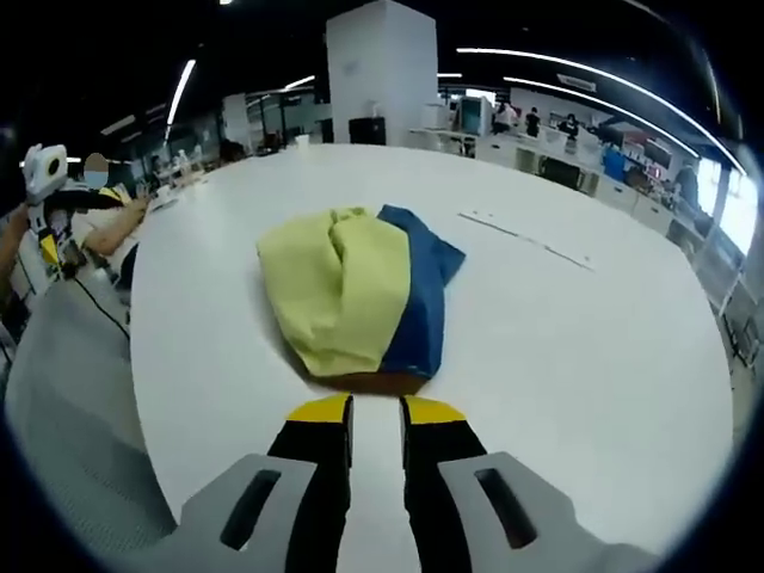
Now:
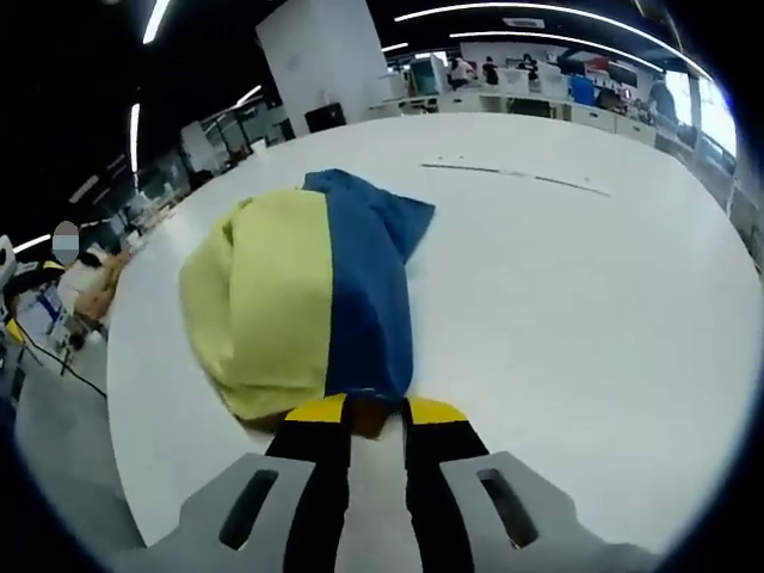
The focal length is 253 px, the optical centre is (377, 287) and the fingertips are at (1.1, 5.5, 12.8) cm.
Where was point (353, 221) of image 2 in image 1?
[424, 258]
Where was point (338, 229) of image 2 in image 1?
[415, 262]
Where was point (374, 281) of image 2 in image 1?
[431, 301]
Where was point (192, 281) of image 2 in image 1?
[285, 263]
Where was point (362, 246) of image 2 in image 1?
[427, 279]
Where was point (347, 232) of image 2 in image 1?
[420, 265]
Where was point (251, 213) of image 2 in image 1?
[352, 230]
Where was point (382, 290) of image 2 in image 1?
[435, 308]
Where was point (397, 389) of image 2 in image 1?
[432, 370]
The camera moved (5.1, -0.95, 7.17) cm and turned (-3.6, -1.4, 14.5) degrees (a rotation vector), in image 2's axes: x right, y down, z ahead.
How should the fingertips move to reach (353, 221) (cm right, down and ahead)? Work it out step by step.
In image 1: (424, 258)
Lens distortion: small
With the camera's turn undone = (424, 258) rotated by (3.6, 1.4, -14.5) degrees = (420, 230)
Shift in x = 420 - 353 = 67 px
Pixels from centre = 420 - 377 = 43 px
Depth = (focal length * move right - pixels from centre * move ahead) / shift = (253 * 5.1 - 43 * 7.17) / 67 = (1290.3 - 308.31) / 67 = 981.99 / 67 = 14.7 cm
Right of the camera = (x - centre x) * depth / focal length = (353 - 377) * 14.7 / 253 = -1.4 cm
Down from the camera = (y - centre y) * depth / focal length = (221 - 287) * 14.7 / 253 = -3.8 cm
From the fingertips = (right, down, depth) - fingertips = (-1.4, -3.8, 14.7) - (1.1, 5.5, 12.8) = (-2.5, -9.3, 1.9) cm
Would closing now pinch that exact spot? no
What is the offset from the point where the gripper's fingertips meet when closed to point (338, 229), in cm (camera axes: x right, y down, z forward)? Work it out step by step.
In image 1: (415, 262)
Lens distortion: small
With the camera's turn undone = (415, 262) rotated by (3.6, 1.4, -14.5) degrees = (412, 236)
Shift in x = 412 - 338 = 74 px
Pixels from centre = 412 - 377 = 35 px
Depth = (focal length * move right - pixels from centre * move ahead) / shift = (253 * 5.1 - 35 * 7.17) / 74 = (1290.3 - 250.95) / 74 = 1039.35 / 74 = 14.0 cm
Right of the camera = (x - centre x) * depth / focal length = (338 - 377) * 14.0 / 253 = -2.2 cm
Down from the camera = (y - centre y) * depth / focal length = (229 - 287) * 14.0 / 253 = -3.2 cm
From the fingertips = (right, down, depth) - fingertips = (-2.2, -3.2, 14.0) - (1.1, 5.5, 12.8) = (-3.3, -8.7, 1.2) cm
Would closing now pinch that exact spot? no
